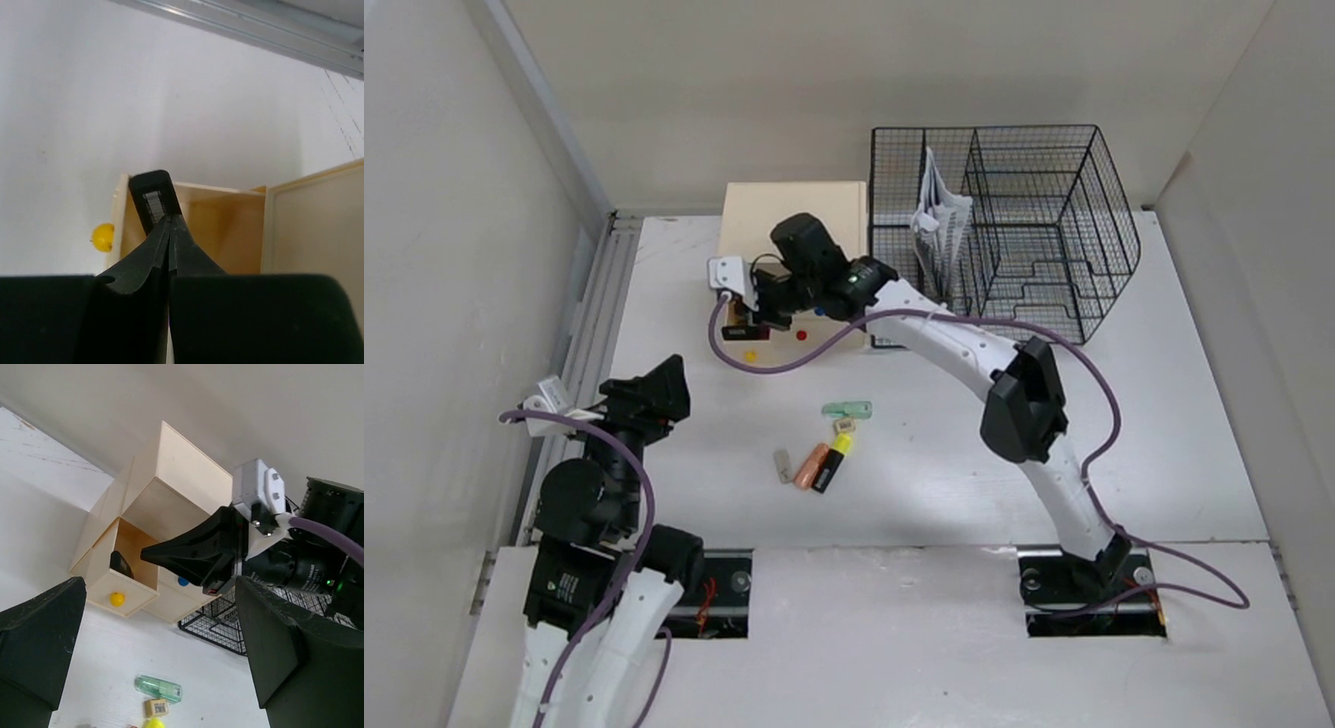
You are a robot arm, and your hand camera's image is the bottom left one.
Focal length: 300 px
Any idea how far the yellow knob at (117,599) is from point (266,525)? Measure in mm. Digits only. 212
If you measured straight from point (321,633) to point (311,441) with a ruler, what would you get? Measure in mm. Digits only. 723
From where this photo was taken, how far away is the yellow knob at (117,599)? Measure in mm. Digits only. 364
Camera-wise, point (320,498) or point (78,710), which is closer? point (320,498)
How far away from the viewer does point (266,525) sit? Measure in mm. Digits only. 232
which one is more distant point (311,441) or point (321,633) point (311,441)
